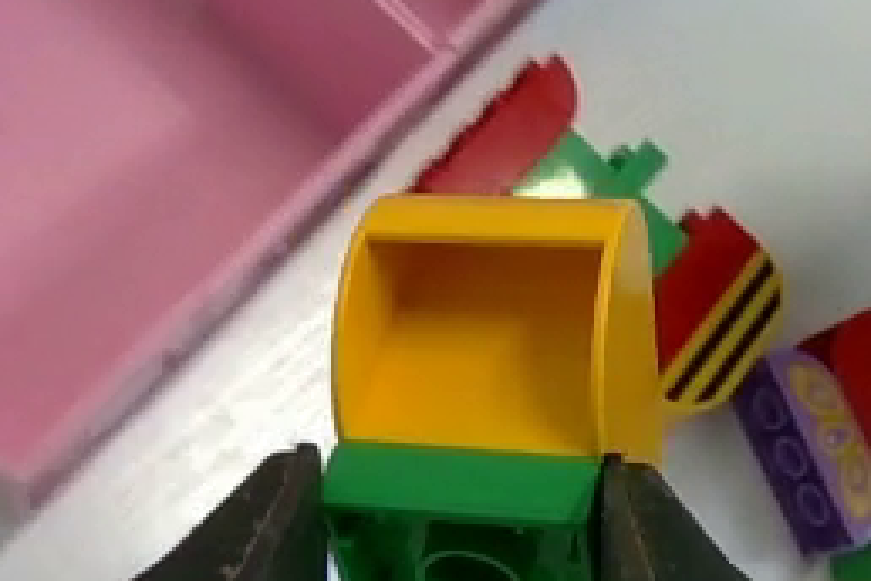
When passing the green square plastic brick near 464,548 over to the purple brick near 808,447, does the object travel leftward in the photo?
no

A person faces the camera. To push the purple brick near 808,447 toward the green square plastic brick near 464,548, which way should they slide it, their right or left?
right

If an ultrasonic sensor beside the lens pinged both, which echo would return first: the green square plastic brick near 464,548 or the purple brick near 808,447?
the green square plastic brick

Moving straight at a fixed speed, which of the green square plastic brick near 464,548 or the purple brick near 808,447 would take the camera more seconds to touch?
the purple brick

